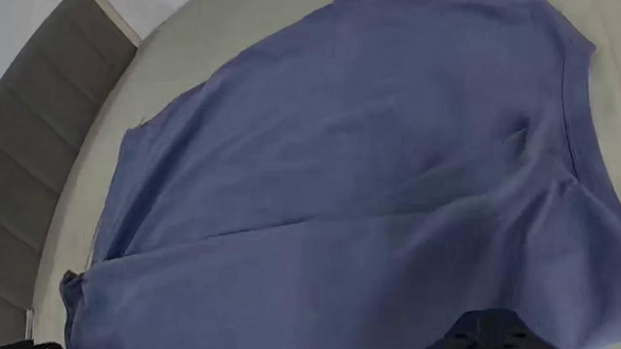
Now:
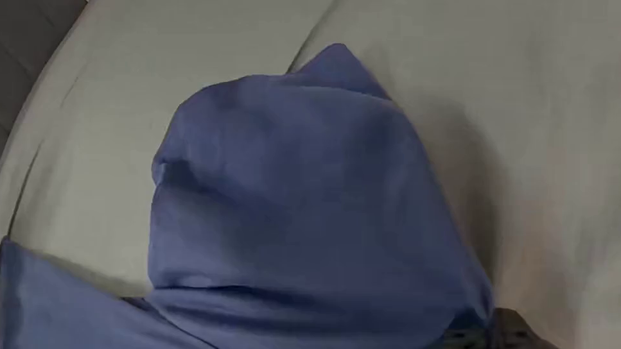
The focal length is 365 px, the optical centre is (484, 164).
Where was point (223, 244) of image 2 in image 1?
[379, 20]
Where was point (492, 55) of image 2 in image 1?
out of view
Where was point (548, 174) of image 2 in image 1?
out of view
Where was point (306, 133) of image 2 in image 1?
out of view
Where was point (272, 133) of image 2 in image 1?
out of view
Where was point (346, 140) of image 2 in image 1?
out of view
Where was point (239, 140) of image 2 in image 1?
out of view
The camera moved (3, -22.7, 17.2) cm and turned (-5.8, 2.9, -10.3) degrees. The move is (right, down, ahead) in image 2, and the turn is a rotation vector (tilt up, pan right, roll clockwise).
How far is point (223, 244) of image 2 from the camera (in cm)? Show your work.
In image 1: (379, 20)
Lens distortion: too large to triangulate
Depth ≈ 13.6 cm
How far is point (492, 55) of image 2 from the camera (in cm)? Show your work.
In image 1: out of view, so can't triangulate
Depth ≈ 17.9 cm
